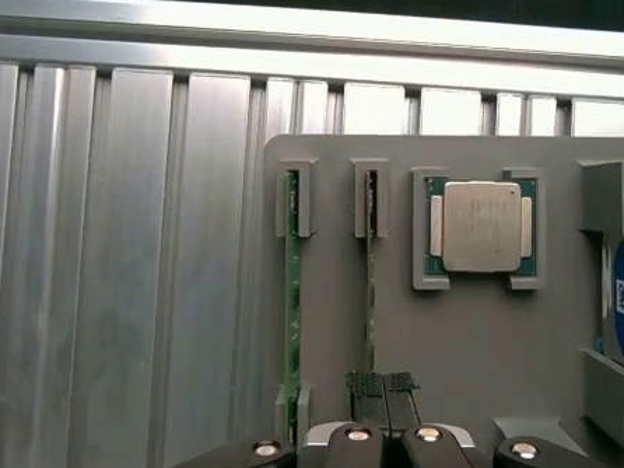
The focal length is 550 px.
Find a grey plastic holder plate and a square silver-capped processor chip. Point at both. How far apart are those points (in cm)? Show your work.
Grey plastic holder plate: at (487, 349), depth ≈ 27.4 cm
Square silver-capped processor chip: at (481, 212), depth ≈ 26.3 cm
Difference in the image plane ≈ 6.9 cm
Depth difference = 27.4 − 26.3 = 1.1 cm
Straight-line distance = √(difference in the image plane² + depth difference²) = √(6.9² + 1.1²) = 7.0 cm
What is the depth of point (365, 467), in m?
0.09
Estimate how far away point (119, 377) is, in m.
0.28
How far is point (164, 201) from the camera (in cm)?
28.0
